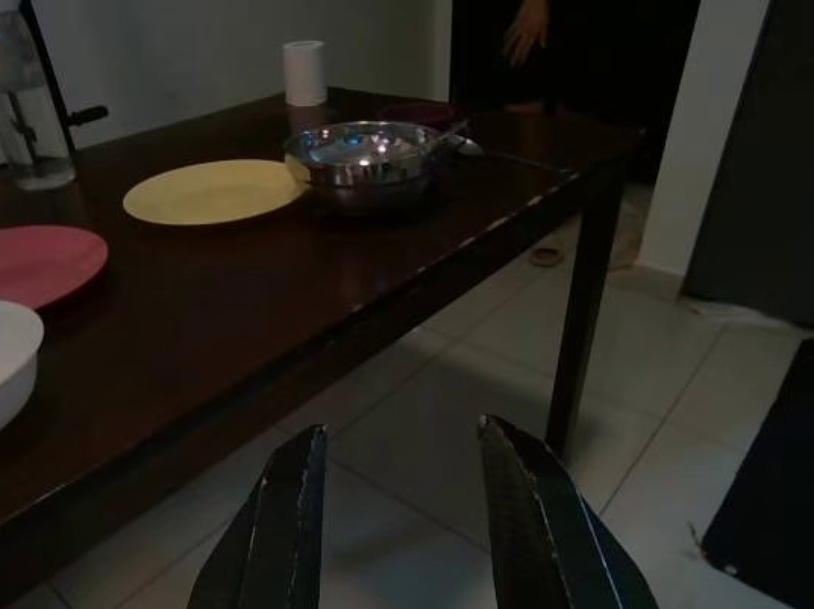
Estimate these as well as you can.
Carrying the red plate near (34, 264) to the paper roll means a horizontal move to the right in the frame.
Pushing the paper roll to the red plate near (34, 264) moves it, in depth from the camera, closer
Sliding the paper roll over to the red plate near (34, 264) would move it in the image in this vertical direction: down.
